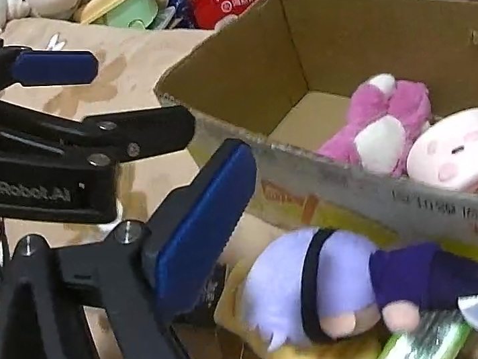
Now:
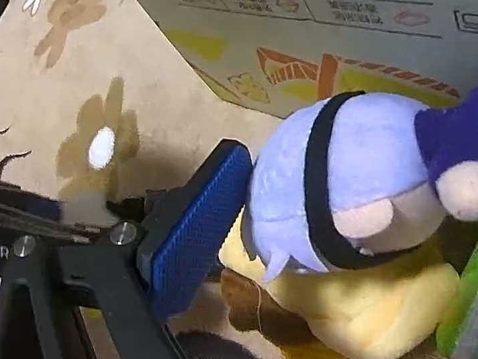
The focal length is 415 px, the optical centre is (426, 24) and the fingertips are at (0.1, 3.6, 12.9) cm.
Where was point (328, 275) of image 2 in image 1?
[308, 349]
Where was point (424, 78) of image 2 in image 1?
[375, 220]
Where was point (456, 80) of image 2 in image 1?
[395, 224]
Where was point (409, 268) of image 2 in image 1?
[354, 344]
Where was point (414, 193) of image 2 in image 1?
[368, 310]
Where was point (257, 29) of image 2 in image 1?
[266, 168]
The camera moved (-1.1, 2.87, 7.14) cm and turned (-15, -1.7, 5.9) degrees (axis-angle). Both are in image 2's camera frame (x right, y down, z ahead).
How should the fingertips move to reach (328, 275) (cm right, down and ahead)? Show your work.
Match in image 1: (308, 349)
Lens distortion: too large to triangulate
Estimated depth ~ 10.9 cm
Right of the camera ~ -3.0 cm
Down from the camera ~ 7.8 cm
Offset = (right, down, depth) - fingertips = (-3.0, 7.8, 10.9) - (0.1, 3.6, 12.9) = (-3.1, 4.2, -2.0) cm
Between the fingers? no
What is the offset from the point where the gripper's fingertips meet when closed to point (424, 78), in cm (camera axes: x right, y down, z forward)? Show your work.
Match in image 1: (375, 220)
Lens distortion: too large to triangulate
Estimated depth ~ 13.3 cm
Right of the camera = (x - centre x) * depth / focal length = (424 - 426) * 13.3 / 415 = -0.1 cm
Down from the camera = (y - centre y) * depth / focal length = (78 - 24) * 13.3 / 415 = 1.7 cm
Offset = (right, down, depth) - fingertips = (-0.1, 1.7, 13.3) - (0.1, 3.6, 12.9) = (-0.2, -1.9, 0.4) cm
Between the fingers? maybe
